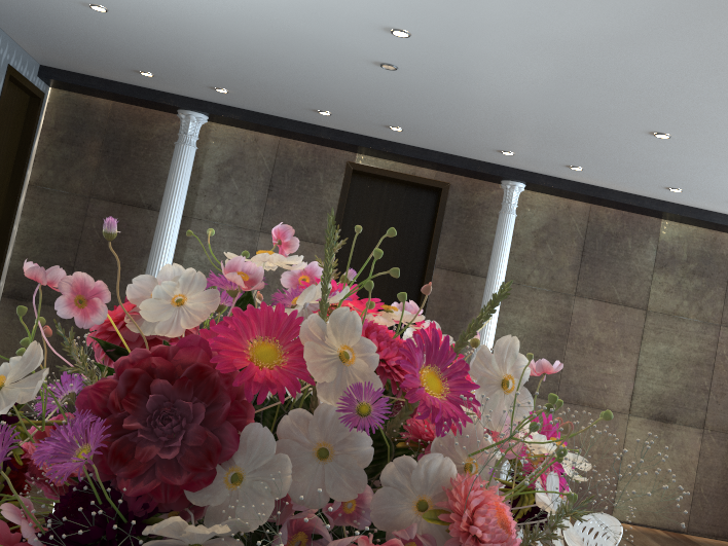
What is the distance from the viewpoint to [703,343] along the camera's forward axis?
8.61 m

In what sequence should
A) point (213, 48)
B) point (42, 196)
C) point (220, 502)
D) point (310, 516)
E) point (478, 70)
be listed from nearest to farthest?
point (220, 502)
point (310, 516)
point (478, 70)
point (213, 48)
point (42, 196)

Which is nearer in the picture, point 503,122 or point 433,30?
point 433,30

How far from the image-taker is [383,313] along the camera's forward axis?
735 millimetres

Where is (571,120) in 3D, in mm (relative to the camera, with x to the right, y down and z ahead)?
(1409, -1035, 6098)

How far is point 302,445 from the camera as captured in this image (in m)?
0.60

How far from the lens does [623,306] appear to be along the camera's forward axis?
8.57m

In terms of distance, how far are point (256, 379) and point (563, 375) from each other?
8.22 metres

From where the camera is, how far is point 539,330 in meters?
8.51

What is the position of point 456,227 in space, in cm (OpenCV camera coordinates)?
(86, -42, 849)

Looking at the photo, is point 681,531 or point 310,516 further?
point 681,531

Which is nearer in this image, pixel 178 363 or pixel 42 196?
pixel 178 363

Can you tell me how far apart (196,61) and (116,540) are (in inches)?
250

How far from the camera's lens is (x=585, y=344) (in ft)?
28.0

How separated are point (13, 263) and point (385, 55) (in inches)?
173

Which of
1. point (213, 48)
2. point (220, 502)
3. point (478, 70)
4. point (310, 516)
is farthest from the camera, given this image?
point (213, 48)

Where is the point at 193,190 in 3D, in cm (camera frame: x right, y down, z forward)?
(-154, -75, 835)

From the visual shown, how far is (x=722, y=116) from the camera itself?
529cm

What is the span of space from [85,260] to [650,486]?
220 inches

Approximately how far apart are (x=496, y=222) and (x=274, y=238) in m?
7.79

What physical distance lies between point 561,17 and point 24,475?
13.0 ft

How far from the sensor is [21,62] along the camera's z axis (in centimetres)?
743

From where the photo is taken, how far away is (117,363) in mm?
600
